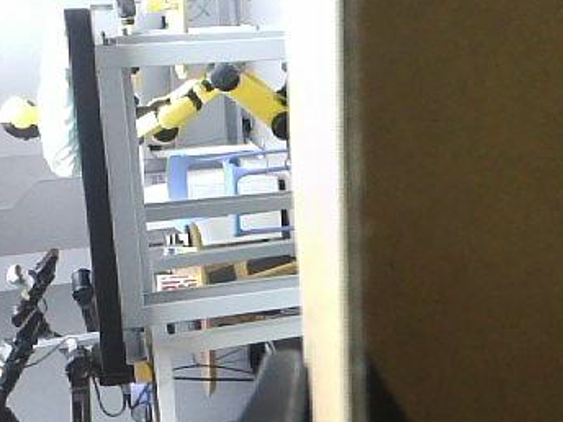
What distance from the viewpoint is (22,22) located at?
178.11 inches

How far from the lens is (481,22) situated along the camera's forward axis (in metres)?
0.078

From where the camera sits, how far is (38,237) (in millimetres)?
4817

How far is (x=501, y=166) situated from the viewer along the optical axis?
0.083 meters

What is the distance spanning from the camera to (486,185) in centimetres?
8.4

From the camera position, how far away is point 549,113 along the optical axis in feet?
0.269

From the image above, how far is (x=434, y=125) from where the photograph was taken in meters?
0.081

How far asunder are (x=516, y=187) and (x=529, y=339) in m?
0.018

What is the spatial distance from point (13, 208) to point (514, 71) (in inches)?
193.37

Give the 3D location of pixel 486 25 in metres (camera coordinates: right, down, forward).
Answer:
(0.020, -0.018, 0.079)

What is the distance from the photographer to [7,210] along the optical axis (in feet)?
15.519

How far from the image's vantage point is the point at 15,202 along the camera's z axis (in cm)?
473.1

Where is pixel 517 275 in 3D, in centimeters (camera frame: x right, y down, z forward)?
(2.6, 0.7, 8.7)

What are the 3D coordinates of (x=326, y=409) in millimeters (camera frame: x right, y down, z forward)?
(5, 23, 94)
